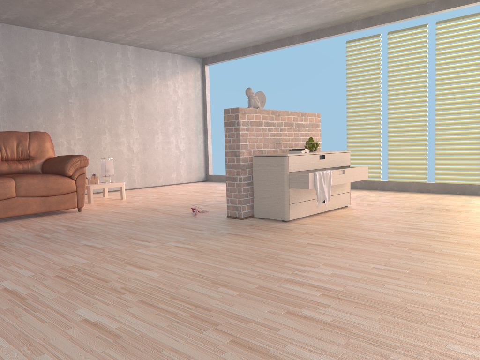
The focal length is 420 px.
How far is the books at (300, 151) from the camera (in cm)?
411.1
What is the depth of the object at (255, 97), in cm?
416.3
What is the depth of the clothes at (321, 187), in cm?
375.0
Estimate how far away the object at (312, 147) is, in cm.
438.7
